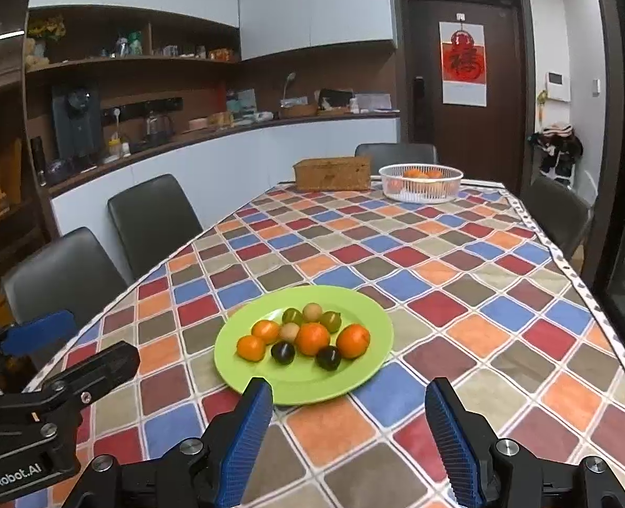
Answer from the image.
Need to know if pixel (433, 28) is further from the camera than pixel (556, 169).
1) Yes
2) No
1
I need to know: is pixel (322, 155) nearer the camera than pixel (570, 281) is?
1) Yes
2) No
2
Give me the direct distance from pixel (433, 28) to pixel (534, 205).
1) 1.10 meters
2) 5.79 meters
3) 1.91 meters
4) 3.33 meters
3
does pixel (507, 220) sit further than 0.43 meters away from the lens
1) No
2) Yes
2
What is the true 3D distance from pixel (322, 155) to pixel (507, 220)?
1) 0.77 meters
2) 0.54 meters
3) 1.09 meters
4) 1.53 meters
4
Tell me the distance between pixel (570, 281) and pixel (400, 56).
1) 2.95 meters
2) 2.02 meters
2
